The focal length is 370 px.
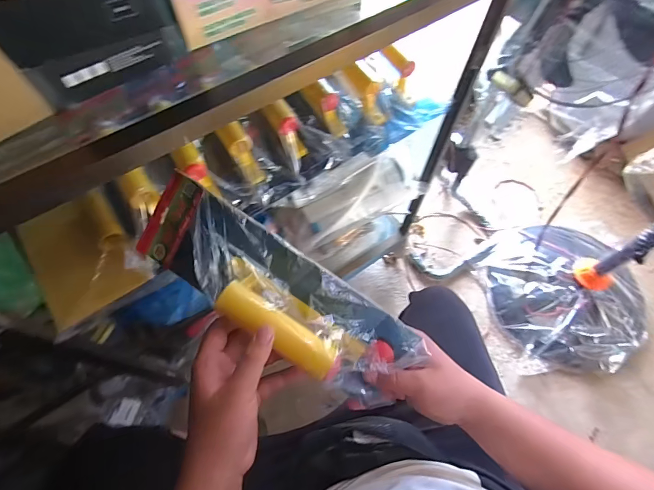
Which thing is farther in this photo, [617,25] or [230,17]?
[617,25]

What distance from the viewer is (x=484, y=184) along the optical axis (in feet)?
4.470

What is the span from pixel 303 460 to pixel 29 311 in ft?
1.348

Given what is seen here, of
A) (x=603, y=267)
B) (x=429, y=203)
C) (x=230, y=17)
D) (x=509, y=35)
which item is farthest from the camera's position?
(x=429, y=203)

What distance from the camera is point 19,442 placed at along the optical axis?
0.804 meters

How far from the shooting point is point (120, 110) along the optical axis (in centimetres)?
61.6

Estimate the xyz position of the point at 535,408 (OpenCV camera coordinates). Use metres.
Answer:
(0.622, 0.488, 1.087)

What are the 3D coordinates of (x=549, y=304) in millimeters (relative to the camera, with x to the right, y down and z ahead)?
(666, 178, 1094)

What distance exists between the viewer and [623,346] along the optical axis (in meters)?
1.079

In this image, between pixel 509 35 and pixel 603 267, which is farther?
pixel 603 267

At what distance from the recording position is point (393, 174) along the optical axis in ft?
2.700

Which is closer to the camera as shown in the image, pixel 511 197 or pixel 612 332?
pixel 612 332

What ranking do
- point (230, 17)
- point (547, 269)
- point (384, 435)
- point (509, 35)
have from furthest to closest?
point (547, 269), point (509, 35), point (384, 435), point (230, 17)

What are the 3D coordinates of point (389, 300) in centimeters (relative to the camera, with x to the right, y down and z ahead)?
(20.9, 18.4, 122.3)

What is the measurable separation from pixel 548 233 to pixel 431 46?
76.5 centimetres

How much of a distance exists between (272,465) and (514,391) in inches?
34.07

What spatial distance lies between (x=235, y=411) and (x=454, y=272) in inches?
40.62

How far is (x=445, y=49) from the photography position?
84.2 cm

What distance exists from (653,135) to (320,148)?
1362 mm

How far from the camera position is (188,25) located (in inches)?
13.71

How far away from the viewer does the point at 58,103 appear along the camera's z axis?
32.8 cm

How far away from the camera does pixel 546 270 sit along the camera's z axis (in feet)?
3.826

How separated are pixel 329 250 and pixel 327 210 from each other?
0.282 meters
